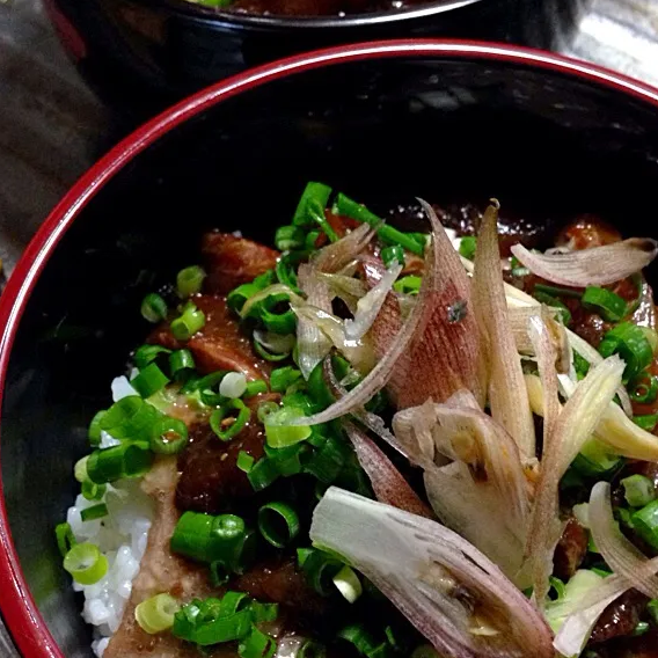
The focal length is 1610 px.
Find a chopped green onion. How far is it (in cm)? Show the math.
Location: (379, 225)
Edge pixels: (336, 200), (423, 250)
Span in the image = √((423 - 336)² + (250 - 200)²) = 100 px
True span ≈ 1.6 cm
Depth = focal length · true span / span in the image = 1610 · 1.6 / 100 = 25.8 cm
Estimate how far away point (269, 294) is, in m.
0.247
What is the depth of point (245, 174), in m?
0.271
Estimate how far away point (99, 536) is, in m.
0.253
